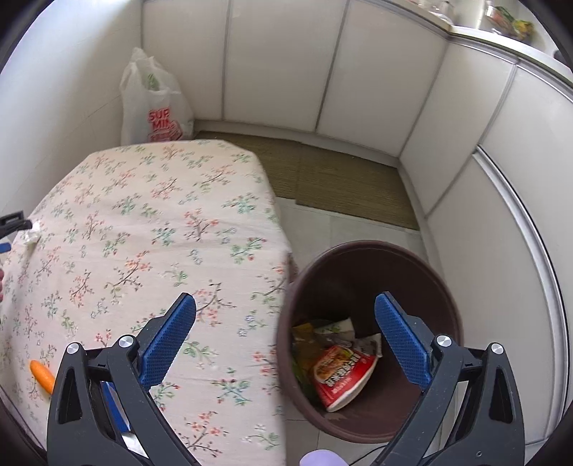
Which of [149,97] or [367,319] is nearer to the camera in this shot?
[367,319]

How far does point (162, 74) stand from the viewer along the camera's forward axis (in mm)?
572

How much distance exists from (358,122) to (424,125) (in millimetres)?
280

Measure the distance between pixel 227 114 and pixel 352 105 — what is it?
1.702 ft

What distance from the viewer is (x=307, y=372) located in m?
0.336

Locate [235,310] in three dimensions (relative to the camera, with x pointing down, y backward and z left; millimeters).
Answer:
(85, -232, 57)

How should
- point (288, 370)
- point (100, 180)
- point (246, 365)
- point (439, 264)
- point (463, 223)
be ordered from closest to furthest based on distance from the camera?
point (288, 370) → point (246, 365) → point (100, 180) → point (463, 223) → point (439, 264)

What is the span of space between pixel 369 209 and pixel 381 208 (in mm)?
58

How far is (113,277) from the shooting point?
8.74 inches

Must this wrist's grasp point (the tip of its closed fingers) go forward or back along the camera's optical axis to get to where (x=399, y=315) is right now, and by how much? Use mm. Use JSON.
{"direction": "back", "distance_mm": 45}

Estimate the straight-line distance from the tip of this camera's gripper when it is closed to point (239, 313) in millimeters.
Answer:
126

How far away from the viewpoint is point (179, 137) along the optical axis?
0.752m

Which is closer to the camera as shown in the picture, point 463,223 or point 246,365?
point 246,365

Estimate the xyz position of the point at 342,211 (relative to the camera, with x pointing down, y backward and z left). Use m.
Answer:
(-0.077, -0.725, -0.189)

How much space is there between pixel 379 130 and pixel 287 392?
94.4 centimetres

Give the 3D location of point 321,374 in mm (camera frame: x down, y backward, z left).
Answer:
(230, -308, -57)

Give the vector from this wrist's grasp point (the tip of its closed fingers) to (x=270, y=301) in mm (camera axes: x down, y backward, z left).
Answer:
(41, -117, 20)

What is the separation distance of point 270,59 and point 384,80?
1.402ft

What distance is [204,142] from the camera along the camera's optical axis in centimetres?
42.2

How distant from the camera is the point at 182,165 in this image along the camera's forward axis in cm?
36.8

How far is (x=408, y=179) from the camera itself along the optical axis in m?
0.851

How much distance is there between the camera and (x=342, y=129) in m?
0.828

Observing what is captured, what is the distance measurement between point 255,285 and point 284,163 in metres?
0.672

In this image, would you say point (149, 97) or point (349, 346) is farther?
point (149, 97)

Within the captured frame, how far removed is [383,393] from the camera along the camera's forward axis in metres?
0.276

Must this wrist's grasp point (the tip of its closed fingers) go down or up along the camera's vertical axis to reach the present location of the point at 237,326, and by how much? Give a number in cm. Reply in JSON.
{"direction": "down", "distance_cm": 6.4}

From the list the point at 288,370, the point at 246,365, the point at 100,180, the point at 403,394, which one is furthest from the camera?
the point at 100,180
